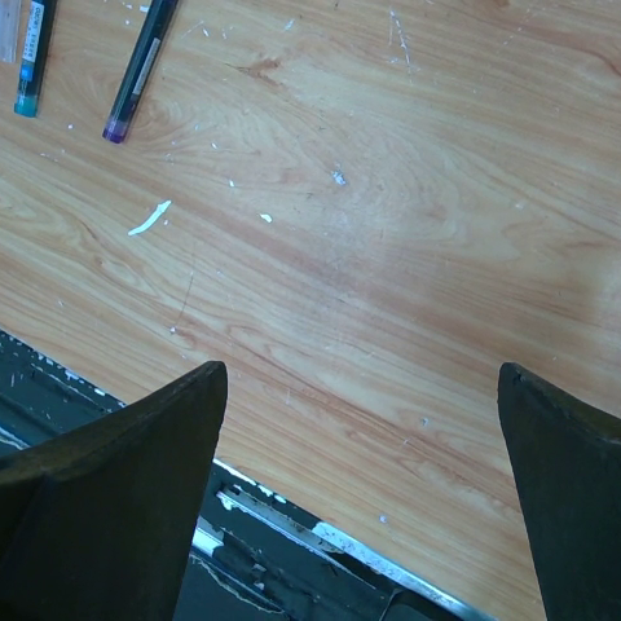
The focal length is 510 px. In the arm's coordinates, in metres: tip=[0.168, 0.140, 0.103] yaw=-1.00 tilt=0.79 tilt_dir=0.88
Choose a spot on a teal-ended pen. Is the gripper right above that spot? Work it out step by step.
Teal-ended pen: at (27, 106)
Going straight down, the gripper lands at: (410, 325)
Offset right in the image ≈ -0.223 m
Offset up in the image ≈ 0.115 m
Image right, in the arm's axes = (cos(yaw), sin(yaw)) = (cos(-1.00), sin(-1.00)) = (0.540, -0.841)
Image up, in the arm's axes = (-sin(yaw), cos(yaw)) = (0.841, 0.540)
Move = offset right × image right + offset up × image up = -0.223 × (0.540, -0.841) + 0.115 × (0.841, 0.540) = (-0.024, 0.250) m
New position = tip + move = (0.168, 0.140) + (-0.024, 0.250) = (0.144, 0.390) m
Distance to move = √((-0.024)² + 0.250²) = 0.251 m
Lined up (within 0.02 m)? 0.251 ≥ 0.02, so no
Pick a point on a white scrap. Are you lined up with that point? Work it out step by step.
White scrap: at (159, 210)
Going straight down, the gripper lands at: (410, 325)
Offset right in the image ≈ -0.139 m
Offset up in the image ≈ 0.056 m
Image right, in the arm's axes = (cos(yaw), sin(yaw)) = (cos(-1.00), sin(-1.00)) = (0.540, -0.841)
Image up, in the arm's axes = (-sin(yaw), cos(yaw)) = (0.841, 0.540)
Move = offset right × image right + offset up × image up = -0.139 × (0.540, -0.841) + 0.056 × (0.841, 0.540) = (-0.028, 0.147) m
New position = tip + move = (0.168, 0.140) + (-0.028, 0.147) = (0.140, 0.287) m
Distance to move = √((-0.028)² + 0.147²) = 0.150 m
Lined up (within 0.02 m)? 0.150 ≥ 0.02, so no
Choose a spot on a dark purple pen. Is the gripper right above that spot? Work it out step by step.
Dark purple pen: at (159, 20)
Going straight down, the gripper lands at: (410, 325)
Offset right in the image ≈ -0.129 m
Offset up in the image ≈ 0.149 m
Image right, in the arm's axes = (cos(yaw), sin(yaw)) = (cos(-1.00), sin(-1.00)) = (0.540, -0.841)
Image up, in the arm's axes = (-sin(yaw), cos(yaw)) = (0.841, 0.540)
Move = offset right × image right + offset up × image up = -0.129 × (0.540, -0.841) + 0.149 × (0.841, 0.540) = (0.056, 0.189) m
New position = tip + move = (0.168, 0.140) + (0.056, 0.189) = (0.224, 0.329) m
Distance to move = √(0.056² + 0.189²) = 0.197 m
Lined up (within 0.02 m)? 0.197 ≥ 0.02, so no
